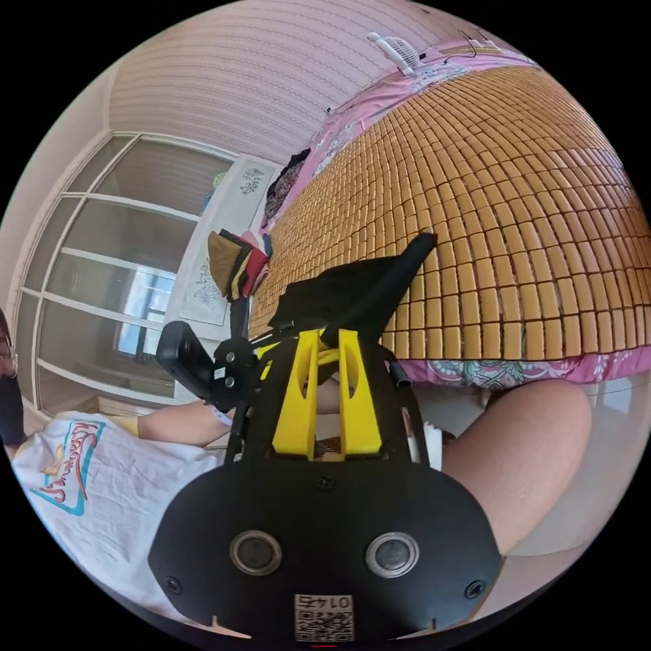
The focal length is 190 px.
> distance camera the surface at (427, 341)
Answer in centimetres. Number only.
25.2
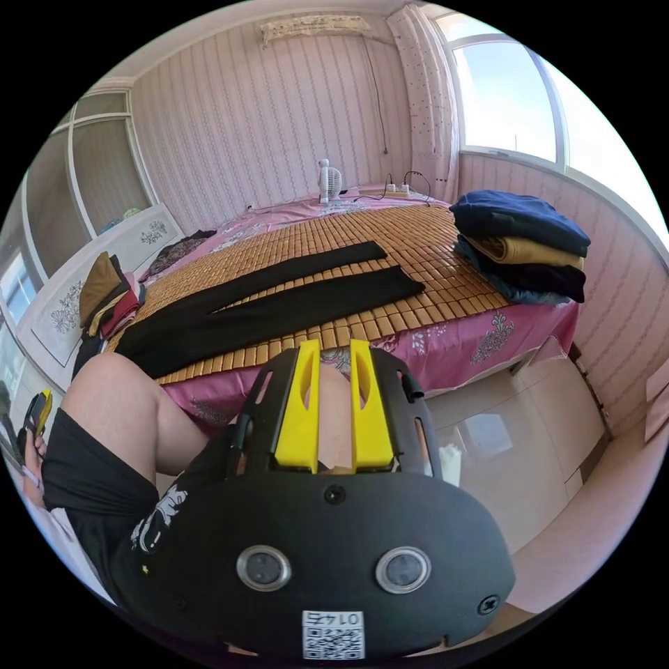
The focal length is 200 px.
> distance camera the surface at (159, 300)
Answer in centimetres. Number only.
70.9
